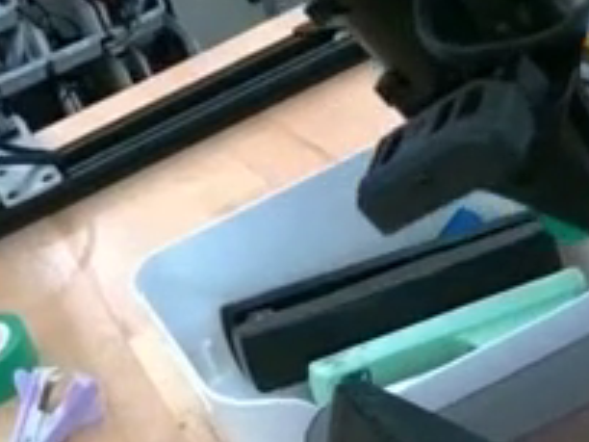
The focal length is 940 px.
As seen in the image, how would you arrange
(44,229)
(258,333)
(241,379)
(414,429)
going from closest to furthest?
(414,429), (258,333), (241,379), (44,229)

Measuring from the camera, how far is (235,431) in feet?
1.173

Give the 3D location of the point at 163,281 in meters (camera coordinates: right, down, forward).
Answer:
(-0.063, 0.029, 0.449)

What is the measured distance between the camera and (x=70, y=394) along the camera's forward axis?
47.3 cm

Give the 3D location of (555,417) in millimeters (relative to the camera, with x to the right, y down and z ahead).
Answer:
(95, 75, 388)

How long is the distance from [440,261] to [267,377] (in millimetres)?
91

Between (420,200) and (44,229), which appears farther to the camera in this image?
(44,229)

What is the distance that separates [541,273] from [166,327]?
16.3 cm

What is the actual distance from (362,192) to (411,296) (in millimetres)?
113

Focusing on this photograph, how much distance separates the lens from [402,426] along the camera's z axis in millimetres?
96

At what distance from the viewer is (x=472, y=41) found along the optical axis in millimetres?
355

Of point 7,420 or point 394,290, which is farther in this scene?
point 7,420

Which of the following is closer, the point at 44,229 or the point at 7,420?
the point at 7,420

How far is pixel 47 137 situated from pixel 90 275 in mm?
269

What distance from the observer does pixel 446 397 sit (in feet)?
1.168

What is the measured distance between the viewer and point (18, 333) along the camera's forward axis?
1.731 ft

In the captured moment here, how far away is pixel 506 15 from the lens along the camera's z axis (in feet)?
1.151

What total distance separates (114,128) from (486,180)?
0.504 m

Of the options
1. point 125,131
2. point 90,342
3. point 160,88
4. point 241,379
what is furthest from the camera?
point 160,88

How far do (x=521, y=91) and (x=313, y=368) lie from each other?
0.498 feet

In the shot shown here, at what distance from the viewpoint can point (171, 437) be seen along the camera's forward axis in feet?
1.498

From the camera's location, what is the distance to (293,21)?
0.906 m

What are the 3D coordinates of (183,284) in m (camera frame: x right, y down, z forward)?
(-0.054, 0.031, 0.456)
